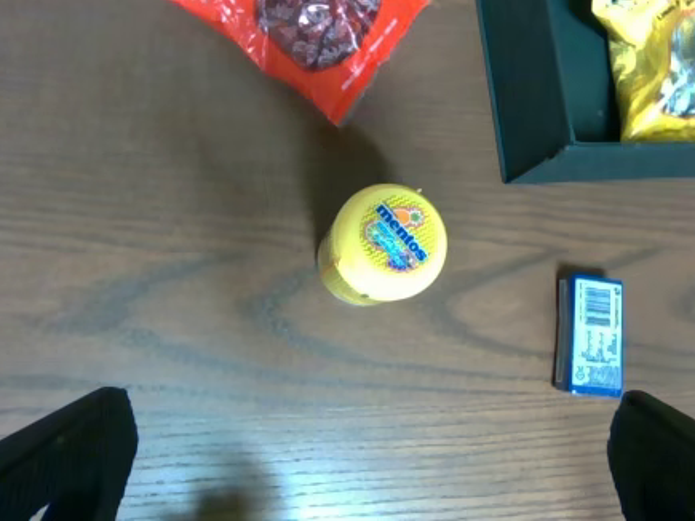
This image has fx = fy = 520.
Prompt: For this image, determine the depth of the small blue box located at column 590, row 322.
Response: 33.5 cm

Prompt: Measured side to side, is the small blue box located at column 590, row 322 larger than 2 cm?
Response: Yep

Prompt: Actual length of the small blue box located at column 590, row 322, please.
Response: 7.4 cm

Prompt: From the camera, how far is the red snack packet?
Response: 32.7 cm

